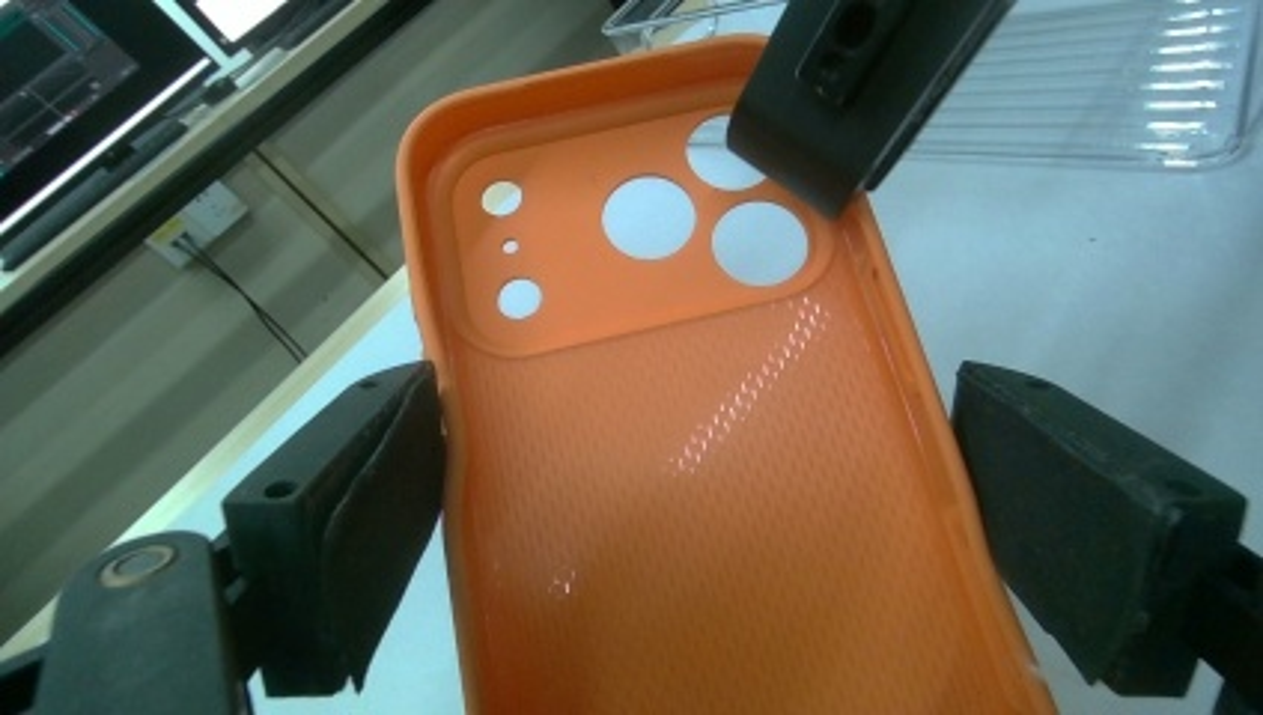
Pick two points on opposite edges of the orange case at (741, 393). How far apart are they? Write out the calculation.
True size ≈ 6.7 cm
Endpoints: (451, 433), (926, 369)
Size in pixels = √((926 − 451)² + (433 − 369)²) = 479 px
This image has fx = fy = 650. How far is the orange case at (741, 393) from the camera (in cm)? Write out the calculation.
Depth = focal length × true size ÷ size in pixels = 650 × 6.7 ÷ 479 = 9.1 cm
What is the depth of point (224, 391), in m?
1.32
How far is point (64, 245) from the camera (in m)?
1.11
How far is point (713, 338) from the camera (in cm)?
9.8
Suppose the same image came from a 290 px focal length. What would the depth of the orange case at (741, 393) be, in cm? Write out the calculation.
Depth = focal length × true size ÷ size in pixels = 290 × 6.7 ÷ 479 = 4.1 cm
